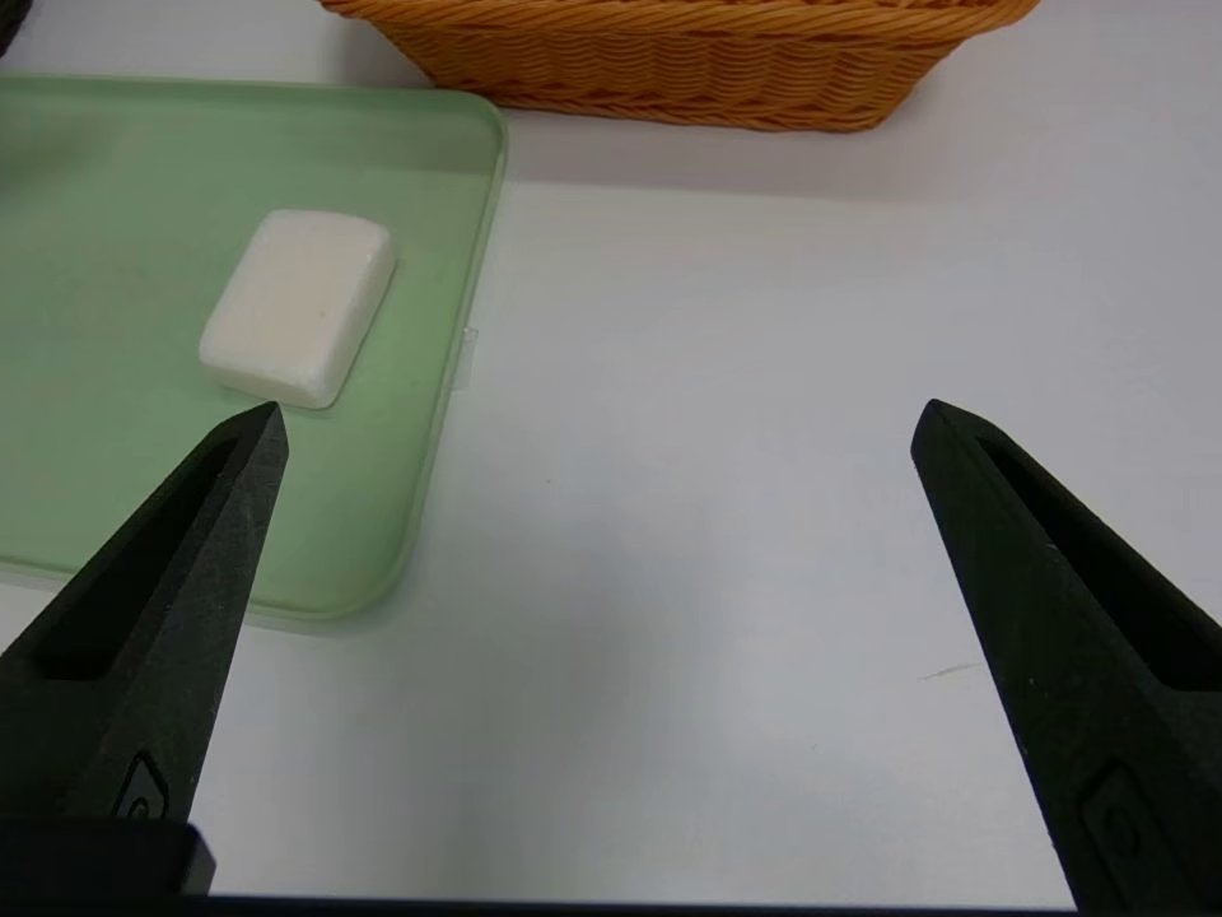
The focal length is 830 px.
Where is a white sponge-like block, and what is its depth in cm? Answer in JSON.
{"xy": [290, 320], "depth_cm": 34.1}
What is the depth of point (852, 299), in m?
0.351
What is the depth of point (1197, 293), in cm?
33.6
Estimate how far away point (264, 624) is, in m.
0.319
